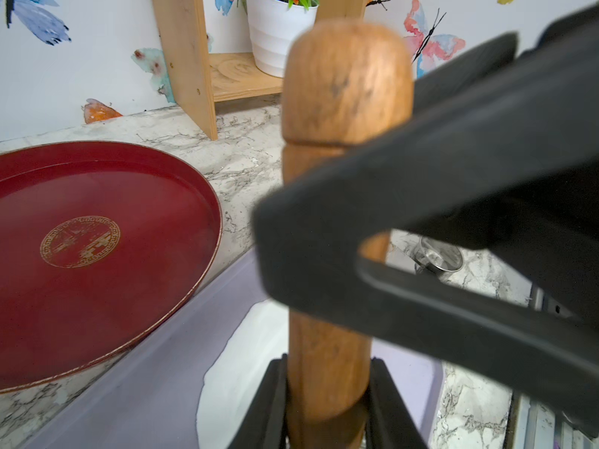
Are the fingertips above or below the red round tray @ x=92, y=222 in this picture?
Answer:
below
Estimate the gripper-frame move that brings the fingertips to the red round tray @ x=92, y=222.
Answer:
left by 28.0 cm; down by 4.2 cm; forward by 21.3 cm
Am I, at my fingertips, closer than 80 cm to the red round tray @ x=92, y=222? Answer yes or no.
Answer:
yes
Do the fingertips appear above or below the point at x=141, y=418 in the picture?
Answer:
above
